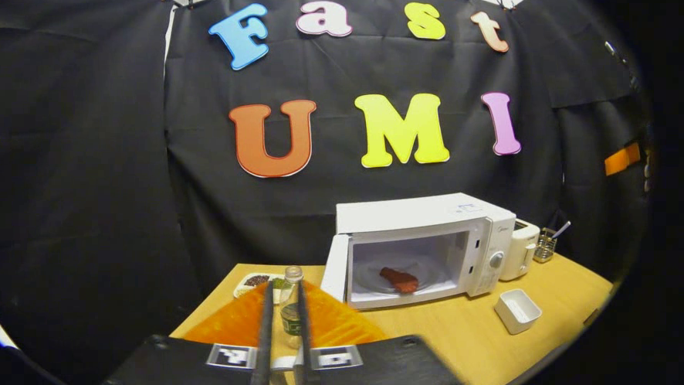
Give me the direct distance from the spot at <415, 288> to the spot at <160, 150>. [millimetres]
879 millimetres
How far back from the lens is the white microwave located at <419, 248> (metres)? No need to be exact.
0.69 metres
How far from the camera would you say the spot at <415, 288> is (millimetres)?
508 millimetres
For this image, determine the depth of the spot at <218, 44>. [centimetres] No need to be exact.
71 centimetres
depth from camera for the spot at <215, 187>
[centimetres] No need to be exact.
74 centimetres
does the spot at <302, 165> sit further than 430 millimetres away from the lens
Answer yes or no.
Yes
